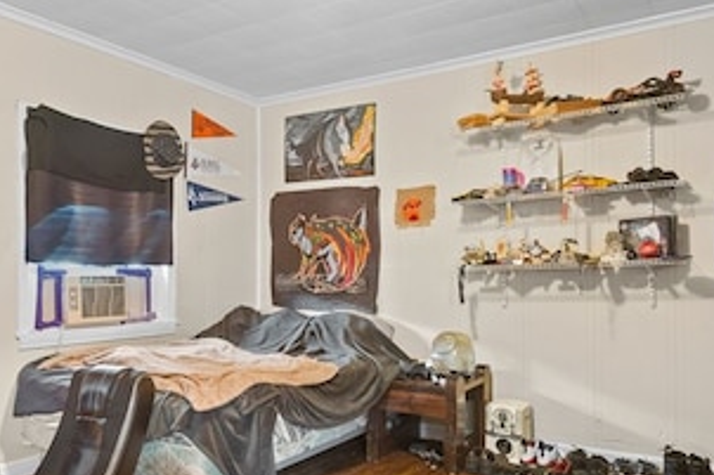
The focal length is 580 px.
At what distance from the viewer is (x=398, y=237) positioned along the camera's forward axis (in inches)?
176

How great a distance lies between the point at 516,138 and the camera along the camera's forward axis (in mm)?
4086

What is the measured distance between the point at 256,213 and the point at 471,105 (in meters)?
2.04

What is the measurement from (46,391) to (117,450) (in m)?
1.03

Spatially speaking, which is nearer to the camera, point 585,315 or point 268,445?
point 268,445

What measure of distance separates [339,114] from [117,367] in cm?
276

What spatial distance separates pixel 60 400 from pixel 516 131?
131 inches

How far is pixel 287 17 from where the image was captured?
3577 millimetres

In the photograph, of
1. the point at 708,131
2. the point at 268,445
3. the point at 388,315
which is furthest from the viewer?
the point at 388,315

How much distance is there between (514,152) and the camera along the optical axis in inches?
161

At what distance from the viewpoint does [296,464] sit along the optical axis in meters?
3.66

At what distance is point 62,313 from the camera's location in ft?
11.9

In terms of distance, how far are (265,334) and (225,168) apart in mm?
1444

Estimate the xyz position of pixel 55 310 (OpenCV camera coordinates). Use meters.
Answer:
(-1.87, 0.47, 3.59)

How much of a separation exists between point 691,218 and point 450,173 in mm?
1584

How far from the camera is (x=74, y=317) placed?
3683 millimetres

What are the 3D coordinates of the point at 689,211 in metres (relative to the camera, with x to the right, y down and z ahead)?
(1.97, -0.14, 3.48)

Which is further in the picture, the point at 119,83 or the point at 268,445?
the point at 119,83

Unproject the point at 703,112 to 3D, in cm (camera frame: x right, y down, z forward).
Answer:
(203, -72, 348)

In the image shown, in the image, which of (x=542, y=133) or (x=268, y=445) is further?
(x=542, y=133)

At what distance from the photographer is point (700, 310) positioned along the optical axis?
3413 mm

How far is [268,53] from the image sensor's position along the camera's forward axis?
4129 millimetres

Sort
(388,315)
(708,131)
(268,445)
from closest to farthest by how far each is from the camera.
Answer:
(268,445) → (708,131) → (388,315)
